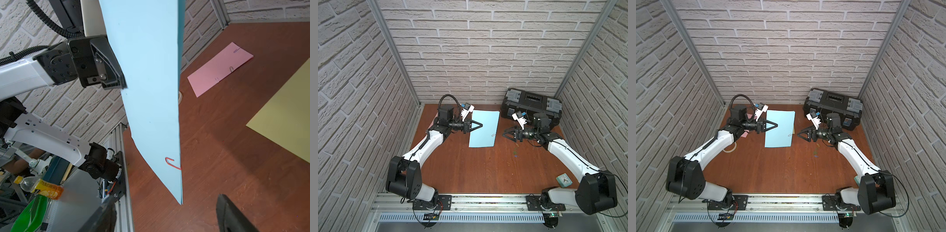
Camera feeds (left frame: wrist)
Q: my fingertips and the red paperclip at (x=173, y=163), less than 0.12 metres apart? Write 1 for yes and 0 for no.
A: 1
